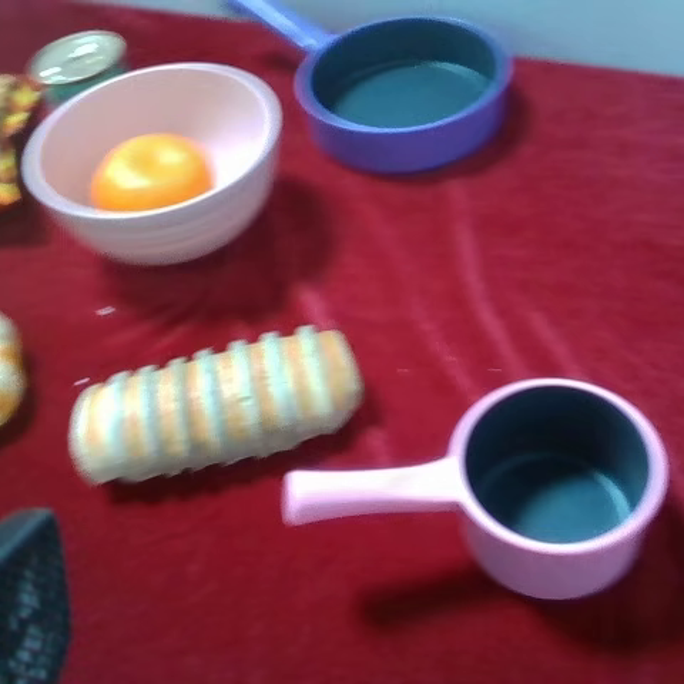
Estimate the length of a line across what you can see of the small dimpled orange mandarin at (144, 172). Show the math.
True span: about 6.9 cm
Opposite edges: (91, 181), (205, 162)
Span in pixels = sqrt((205 - 91)^2 + (181 - 162)^2) = 116 px
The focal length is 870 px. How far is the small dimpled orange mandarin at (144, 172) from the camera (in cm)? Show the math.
Distance = focal length * true span / span in pixels = 870 * 6.9 / 116 = 51.8 cm
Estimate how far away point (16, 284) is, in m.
0.547
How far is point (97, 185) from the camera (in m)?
0.526
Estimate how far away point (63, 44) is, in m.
0.693
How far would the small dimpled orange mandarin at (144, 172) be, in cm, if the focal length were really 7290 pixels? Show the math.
Distance = focal length * true span / span in pixels = 7290 * 6.9 / 116 = 433.6 cm
